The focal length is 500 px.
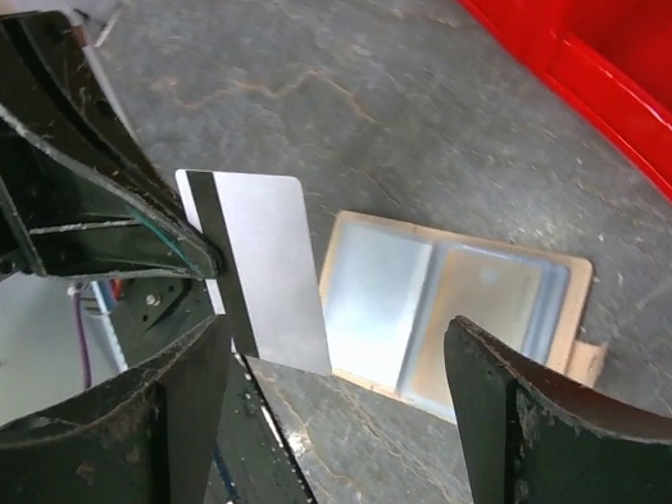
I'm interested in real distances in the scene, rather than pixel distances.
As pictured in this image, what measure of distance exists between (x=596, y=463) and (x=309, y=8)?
0.392 metres

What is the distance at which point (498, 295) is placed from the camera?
0.870 feet

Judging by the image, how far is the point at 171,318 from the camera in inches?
16.49

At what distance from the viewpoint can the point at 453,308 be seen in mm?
279

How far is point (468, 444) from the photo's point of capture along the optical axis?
12.1cm

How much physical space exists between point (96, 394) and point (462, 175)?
0.249 meters

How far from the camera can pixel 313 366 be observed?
0.653 feet

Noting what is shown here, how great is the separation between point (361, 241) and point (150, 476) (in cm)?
24.9

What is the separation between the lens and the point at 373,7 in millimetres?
352

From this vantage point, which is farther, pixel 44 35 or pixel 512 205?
pixel 512 205

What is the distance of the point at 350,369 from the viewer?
1.040 feet

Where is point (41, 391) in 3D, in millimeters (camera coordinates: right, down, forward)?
(-306, 145, 517)

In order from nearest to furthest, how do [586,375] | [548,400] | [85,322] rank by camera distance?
[548,400] → [586,375] → [85,322]

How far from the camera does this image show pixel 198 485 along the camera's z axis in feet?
0.376

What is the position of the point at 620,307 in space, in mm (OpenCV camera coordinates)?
(139, 27, 241)

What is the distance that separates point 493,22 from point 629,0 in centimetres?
6.3

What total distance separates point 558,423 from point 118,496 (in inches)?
2.61

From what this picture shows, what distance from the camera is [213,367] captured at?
12.8cm

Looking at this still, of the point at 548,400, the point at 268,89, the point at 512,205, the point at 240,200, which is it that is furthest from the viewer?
the point at 268,89

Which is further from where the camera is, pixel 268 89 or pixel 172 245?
pixel 268 89

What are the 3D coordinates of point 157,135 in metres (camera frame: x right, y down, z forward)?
(-0.167, -0.109, 0.473)

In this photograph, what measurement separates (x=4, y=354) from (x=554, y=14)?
2.070 ft

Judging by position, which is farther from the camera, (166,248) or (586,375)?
(586,375)
